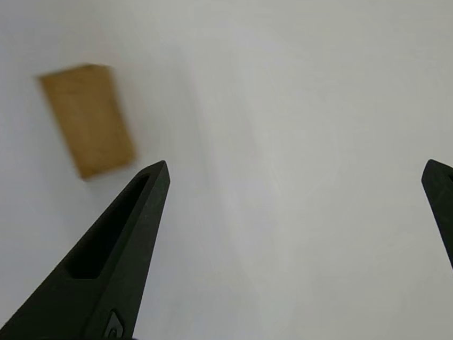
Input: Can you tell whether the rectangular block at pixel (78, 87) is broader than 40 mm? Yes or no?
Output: no
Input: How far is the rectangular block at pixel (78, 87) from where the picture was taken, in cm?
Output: 16.4 cm
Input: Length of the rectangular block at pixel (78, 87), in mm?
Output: 51 mm
